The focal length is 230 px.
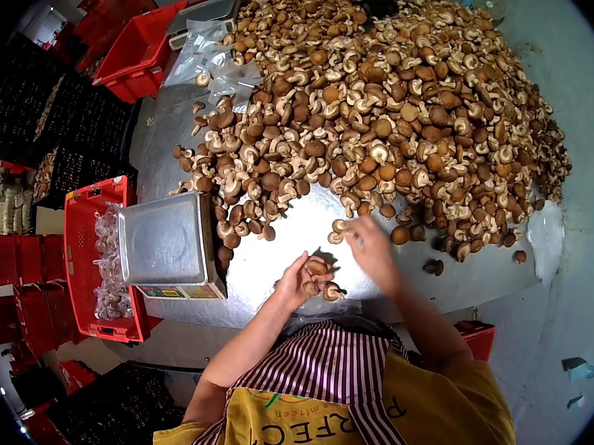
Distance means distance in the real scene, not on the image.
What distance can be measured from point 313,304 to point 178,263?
1.226ft

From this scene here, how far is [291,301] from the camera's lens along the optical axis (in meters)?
0.463

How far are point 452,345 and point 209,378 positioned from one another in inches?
17.48

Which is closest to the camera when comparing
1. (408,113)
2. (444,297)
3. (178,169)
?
(408,113)

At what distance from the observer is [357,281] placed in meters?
0.602

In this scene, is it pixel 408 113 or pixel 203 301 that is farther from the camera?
pixel 203 301

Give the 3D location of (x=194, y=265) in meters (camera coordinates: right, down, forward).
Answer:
(-0.269, 0.113, 0.549)

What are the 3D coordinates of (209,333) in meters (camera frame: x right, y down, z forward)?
(-0.655, 0.830, 1.475)

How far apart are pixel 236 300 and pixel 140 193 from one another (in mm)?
525

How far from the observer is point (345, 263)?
599 millimetres

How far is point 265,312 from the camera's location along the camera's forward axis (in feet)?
1.464

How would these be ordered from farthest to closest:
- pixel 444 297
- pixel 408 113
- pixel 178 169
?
pixel 178 169
pixel 444 297
pixel 408 113

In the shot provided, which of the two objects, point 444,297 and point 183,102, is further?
point 183,102

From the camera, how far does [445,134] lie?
0.448 meters

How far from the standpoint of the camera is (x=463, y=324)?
1217 millimetres

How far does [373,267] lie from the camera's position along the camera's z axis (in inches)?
16.24

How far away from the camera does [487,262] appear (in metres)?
0.570

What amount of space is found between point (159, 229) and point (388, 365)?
2.060 ft

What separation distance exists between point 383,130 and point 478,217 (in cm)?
38.9

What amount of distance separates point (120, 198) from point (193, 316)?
638 mm

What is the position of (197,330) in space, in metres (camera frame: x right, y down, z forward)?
(-0.740, 0.797, 1.437)

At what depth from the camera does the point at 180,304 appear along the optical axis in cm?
64.9

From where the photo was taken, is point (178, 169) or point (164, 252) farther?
point (178, 169)
